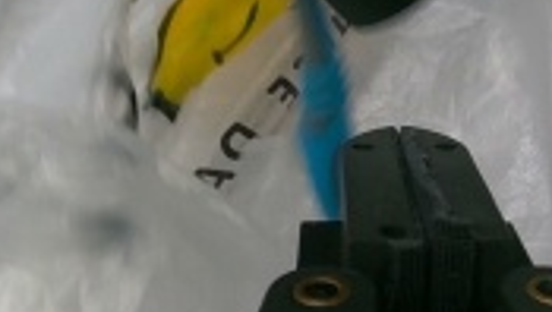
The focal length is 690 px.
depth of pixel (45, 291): 9.9 inches
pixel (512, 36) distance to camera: 9.8 inches
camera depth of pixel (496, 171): 8.9 inches
